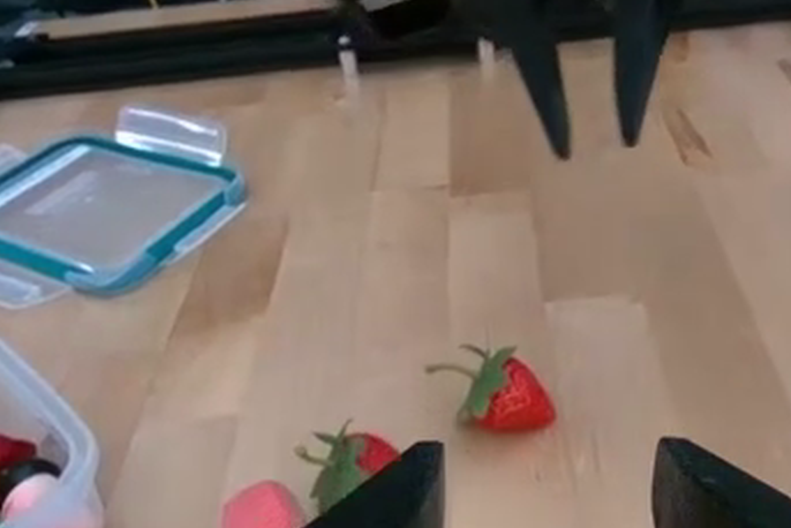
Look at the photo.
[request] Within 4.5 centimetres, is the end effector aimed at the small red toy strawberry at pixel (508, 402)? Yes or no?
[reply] no
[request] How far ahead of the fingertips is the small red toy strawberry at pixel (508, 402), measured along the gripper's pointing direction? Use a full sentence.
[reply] Along the gripper's pointing direction, the small red toy strawberry at pixel (508, 402) lies ahead of the fingertips by 17.7 centimetres.
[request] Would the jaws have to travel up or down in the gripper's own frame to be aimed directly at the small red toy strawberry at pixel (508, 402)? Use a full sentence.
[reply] For pointing at the small red toy strawberry at pixel (508, 402), the required vertical shift in the gripper's own frame is down.
